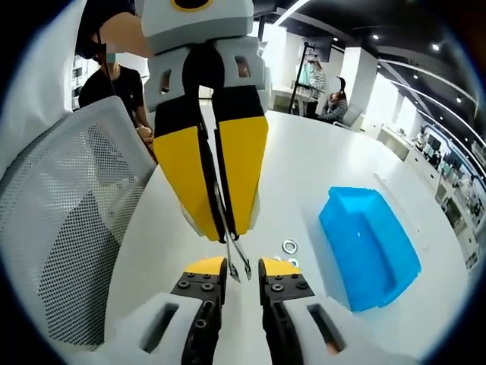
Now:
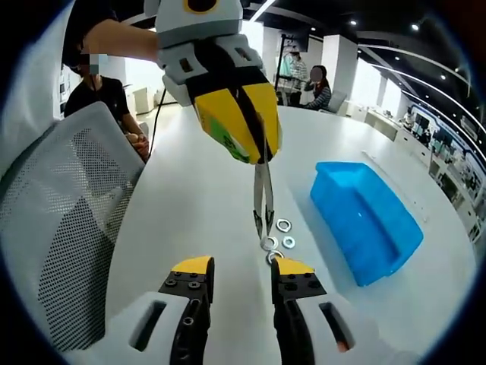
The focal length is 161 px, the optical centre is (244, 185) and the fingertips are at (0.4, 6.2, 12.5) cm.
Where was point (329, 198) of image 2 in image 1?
[337, 223]
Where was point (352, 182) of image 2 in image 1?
[361, 207]
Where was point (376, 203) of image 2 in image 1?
[381, 230]
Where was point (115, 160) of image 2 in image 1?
[124, 156]
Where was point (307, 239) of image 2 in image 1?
[311, 262]
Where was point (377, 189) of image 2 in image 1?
[383, 216]
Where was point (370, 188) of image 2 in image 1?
[377, 215]
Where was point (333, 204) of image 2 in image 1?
[340, 230]
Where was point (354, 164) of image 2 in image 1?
[365, 190]
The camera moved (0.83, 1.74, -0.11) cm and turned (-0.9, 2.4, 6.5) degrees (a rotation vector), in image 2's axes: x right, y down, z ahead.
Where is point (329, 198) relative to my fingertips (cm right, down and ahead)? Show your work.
Same point in image 1: (337, 223)
Lens distortion: too large to triangulate
Depth by eye ≈ 17.9 cm
Right of the camera ≈ 10.5 cm
Down from the camera ≈ 1.5 cm
Offset = (right, down, depth) - fingertips = (10.5, 1.5, 17.9) - (0.4, 6.2, 12.5) = (10.1, -4.7, 5.4) cm
Is that point where the fingertips would close? no
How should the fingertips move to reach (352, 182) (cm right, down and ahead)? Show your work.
Same point in image 1: (361, 207)
Lens distortion: too large to triangulate
Depth by eye ≈ 23.2 cm
Right of the camera ≈ 18.8 cm
Down from the camera ≈ -0.7 cm
Offset = (right, down, depth) - fingertips = (18.8, -0.7, 23.2) - (0.4, 6.2, 12.5) = (18.4, -6.9, 10.7) cm
Is that point where the fingertips would close? no
